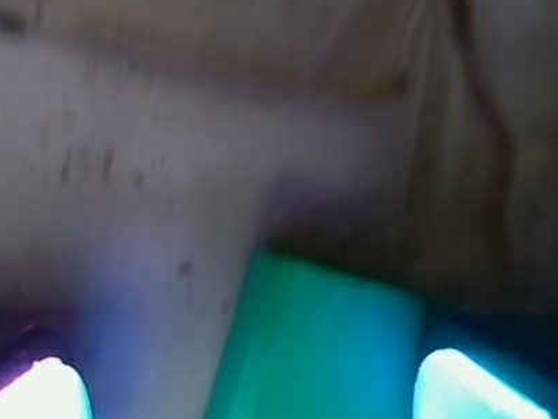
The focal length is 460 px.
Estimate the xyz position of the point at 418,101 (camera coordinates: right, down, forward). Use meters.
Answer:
(0.027, -0.021, 0.088)

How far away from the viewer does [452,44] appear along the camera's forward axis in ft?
0.294

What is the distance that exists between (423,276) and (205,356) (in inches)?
1.75

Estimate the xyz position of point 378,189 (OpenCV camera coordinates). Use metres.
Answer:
(0.019, -0.004, 0.087)

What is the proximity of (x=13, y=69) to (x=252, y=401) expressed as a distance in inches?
2.71

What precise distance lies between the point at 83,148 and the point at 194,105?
0.82 inches

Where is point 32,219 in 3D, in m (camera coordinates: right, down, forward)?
(-0.043, 0.002, 0.076)

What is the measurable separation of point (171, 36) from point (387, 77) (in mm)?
40

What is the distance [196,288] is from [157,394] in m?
0.021

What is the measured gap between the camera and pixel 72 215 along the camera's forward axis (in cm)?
7.7

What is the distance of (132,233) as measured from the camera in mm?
79

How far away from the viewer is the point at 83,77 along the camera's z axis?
0.247 feet

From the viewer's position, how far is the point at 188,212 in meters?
0.080

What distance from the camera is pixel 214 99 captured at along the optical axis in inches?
3.12

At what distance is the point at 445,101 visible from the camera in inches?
3.55

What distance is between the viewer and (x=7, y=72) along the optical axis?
2.88 inches

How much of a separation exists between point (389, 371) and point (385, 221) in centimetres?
2.7

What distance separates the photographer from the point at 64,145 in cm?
7.6
